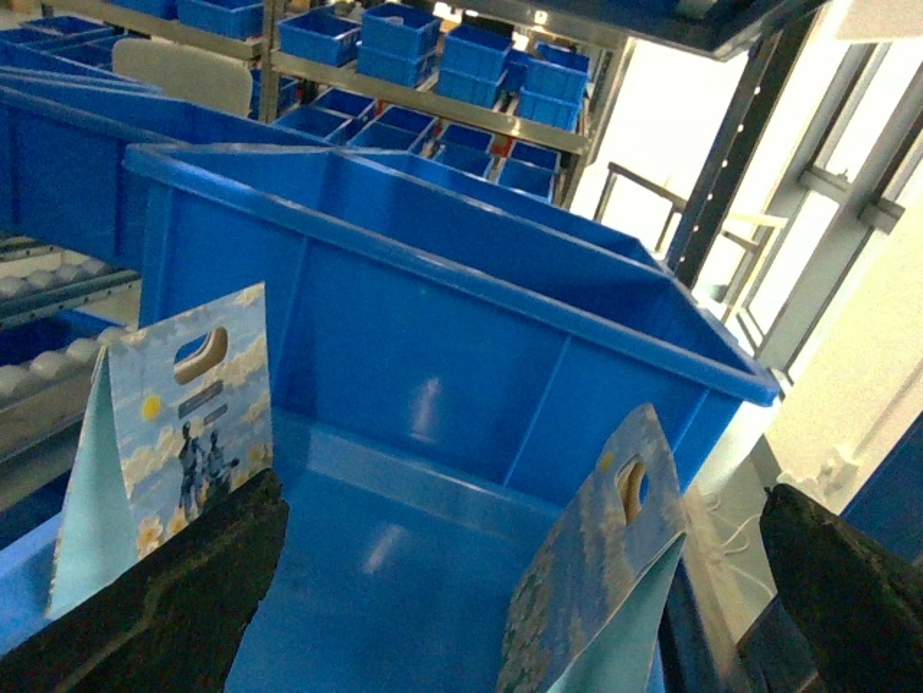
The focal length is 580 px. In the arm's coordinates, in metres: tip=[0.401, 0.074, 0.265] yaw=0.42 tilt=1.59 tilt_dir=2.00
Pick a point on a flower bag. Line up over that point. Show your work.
Flower bag: pixel (600, 576)
Spot straight below the gripper: below the image
Offset right in the image ≈ 0.070 m
Offset up in the image ≈ 0.093 m
Image right, in the arm's axes = (cos(yaw), sin(yaw)) = (cos(0.42), sin(0.42)) = (0.913, 0.408)
Image up, in the arm's axes = (-sin(yaw), cos(yaw)) = (-0.408, 0.913)
Move = offset right × image right + offset up × image up = 0.070 × (0.913, 0.408) + 0.093 × (-0.408, 0.913) = (0.026, 0.113) m
Target = tip + move = (0.401, 0.074) + (0.026, 0.113) = (0.427, 0.187) m
Length of the move = √(0.026² + 0.113²) = 0.116 m
Lined up to begin with (within 0.02 m)? 0.116 ≥ 0.02, so no
